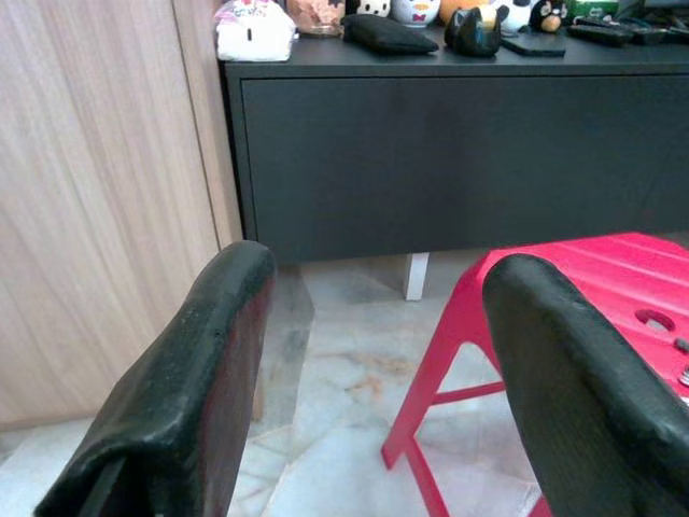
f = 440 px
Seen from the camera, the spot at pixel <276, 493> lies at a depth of 0.709 meters.
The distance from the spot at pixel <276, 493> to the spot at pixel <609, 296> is 0.580 meters.
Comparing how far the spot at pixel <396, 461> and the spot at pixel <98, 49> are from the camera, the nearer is the spot at pixel <98, 49>.
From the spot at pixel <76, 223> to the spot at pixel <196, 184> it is 0.145 meters.
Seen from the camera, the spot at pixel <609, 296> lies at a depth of 0.435 meters.
